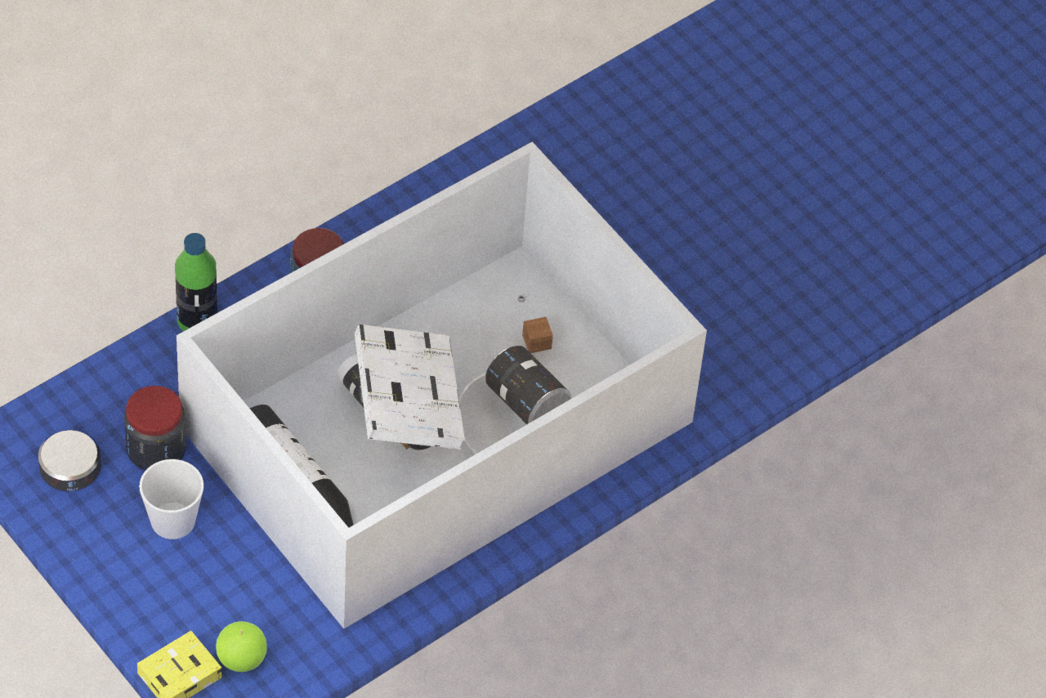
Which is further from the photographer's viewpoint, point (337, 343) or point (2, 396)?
point (2, 396)

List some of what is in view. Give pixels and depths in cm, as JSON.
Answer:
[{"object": "cup", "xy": [172, 497], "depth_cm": 508.0}, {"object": "book", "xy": [409, 387], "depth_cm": 499.8}]

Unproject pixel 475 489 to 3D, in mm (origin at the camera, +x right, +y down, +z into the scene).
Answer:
(-64, 188, 4939)

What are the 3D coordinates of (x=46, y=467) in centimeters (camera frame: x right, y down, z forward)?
(-65.5, 16.2, 507.4)

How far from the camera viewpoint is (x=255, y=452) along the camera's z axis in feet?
16.227

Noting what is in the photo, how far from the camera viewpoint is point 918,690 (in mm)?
5690

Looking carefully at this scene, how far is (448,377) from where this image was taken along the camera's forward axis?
503.4 centimetres

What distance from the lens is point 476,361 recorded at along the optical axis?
5256 millimetres

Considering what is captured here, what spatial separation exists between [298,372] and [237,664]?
51.0cm

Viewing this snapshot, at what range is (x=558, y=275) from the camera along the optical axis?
17.471ft

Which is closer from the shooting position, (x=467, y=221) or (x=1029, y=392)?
(x=467, y=221)

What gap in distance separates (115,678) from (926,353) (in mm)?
1445

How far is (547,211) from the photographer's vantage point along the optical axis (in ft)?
17.238

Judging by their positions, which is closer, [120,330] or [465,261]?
[465,261]

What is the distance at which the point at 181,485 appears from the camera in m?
5.061

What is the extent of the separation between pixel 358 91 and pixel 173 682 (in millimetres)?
1700

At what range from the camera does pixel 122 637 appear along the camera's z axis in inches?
195.34

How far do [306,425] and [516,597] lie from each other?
0.703 m
